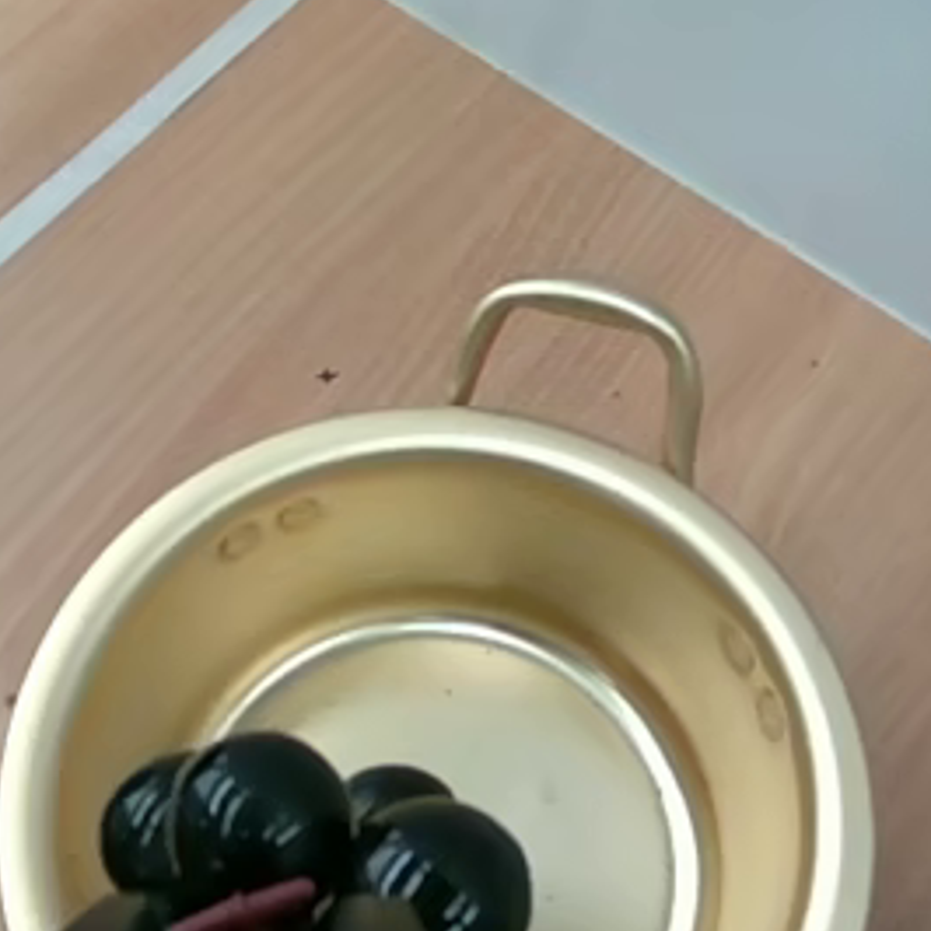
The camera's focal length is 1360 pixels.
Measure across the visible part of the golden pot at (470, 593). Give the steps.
True size: about 15.7 cm
Edges: (108, 549), (869, 823)
Apparent size = sqrt((869 - 108)^2 + (823 - 549)^2) = 809 px
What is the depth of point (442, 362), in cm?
37.6
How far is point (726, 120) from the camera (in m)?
0.37
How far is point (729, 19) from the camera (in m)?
0.34
